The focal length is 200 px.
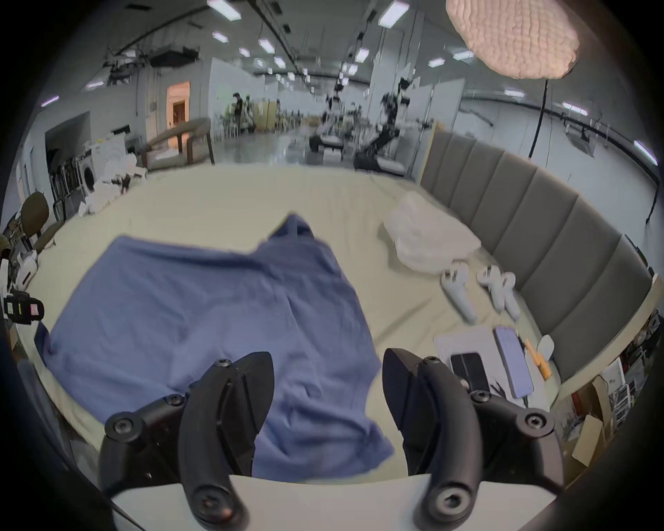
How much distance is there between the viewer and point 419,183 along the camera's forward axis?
99.7cm

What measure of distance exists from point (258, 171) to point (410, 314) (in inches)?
32.65

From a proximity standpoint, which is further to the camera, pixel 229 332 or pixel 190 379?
pixel 229 332

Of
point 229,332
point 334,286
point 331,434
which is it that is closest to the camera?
point 331,434

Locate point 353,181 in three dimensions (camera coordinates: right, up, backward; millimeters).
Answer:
(92, 373, -815)

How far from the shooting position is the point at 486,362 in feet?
0.833

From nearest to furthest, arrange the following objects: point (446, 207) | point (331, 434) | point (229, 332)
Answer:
point (331, 434) < point (229, 332) < point (446, 207)

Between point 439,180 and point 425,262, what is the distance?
0.651 meters

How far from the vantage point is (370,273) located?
0.390 m

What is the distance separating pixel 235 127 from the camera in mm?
4914

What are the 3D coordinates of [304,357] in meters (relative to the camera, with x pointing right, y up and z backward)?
(-0.038, -0.123, -0.245)

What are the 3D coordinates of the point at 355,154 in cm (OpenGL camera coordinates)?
(32.6, 156.8, -247.6)

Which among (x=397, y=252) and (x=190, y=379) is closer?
(x=190, y=379)

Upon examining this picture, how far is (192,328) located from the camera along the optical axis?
0.776 ft

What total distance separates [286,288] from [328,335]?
0.110 metres

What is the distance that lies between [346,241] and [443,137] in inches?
32.19

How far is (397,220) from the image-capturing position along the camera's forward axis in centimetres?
46.3

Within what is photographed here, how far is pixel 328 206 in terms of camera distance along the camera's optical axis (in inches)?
23.00

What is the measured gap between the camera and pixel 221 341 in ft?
0.772

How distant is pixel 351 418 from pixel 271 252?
0.986ft

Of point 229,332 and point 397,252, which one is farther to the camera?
point 397,252

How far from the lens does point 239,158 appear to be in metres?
3.027

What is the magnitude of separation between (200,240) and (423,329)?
0.492 meters
